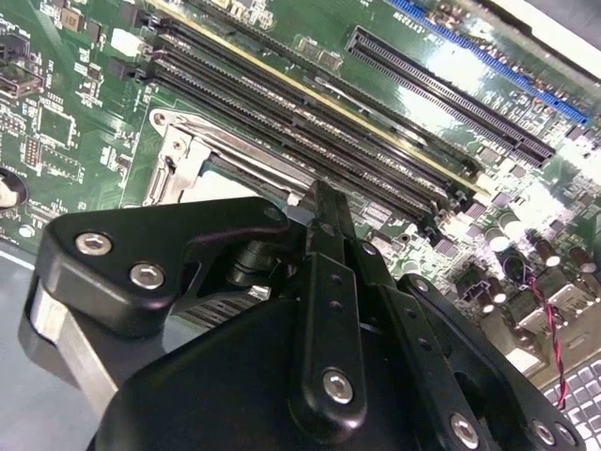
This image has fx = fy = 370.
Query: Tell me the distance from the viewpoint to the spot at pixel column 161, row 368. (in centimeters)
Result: 5.9 centimeters
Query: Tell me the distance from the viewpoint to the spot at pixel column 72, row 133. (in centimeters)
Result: 17.6 centimeters
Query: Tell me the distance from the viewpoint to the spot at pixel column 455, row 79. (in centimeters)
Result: 14.2 centimeters
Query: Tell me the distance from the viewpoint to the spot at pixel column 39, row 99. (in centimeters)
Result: 16.9 centimeters
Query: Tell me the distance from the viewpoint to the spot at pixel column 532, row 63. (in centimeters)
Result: 8.5 centimeters
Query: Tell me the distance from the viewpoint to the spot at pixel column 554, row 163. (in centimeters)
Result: 15.4 centimeters
